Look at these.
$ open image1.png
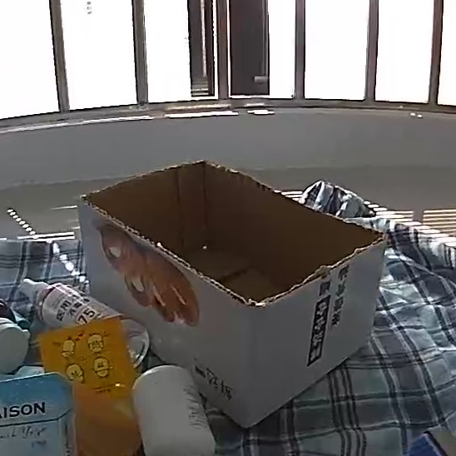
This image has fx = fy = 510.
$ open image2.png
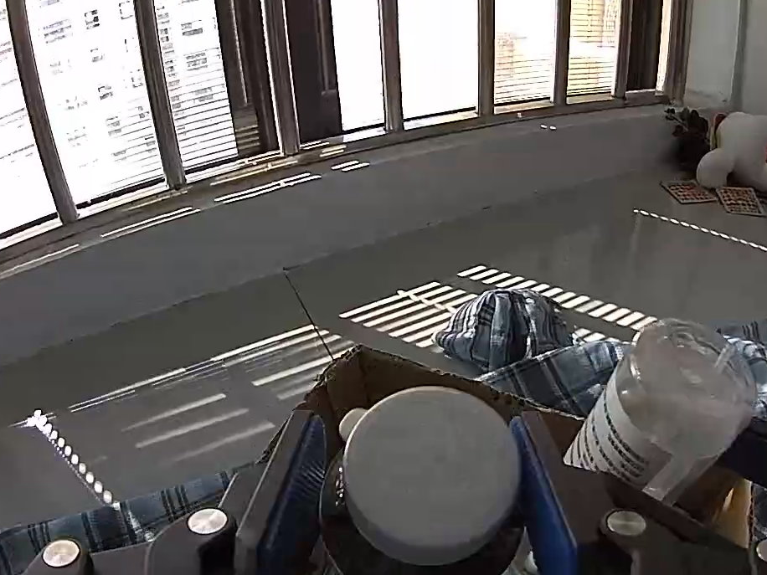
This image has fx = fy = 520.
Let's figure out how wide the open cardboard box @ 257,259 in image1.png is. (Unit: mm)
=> ~160 mm.
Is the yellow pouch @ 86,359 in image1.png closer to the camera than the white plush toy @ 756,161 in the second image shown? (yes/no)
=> Yes.
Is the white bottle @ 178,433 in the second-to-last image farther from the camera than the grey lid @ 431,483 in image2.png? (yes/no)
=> Yes.
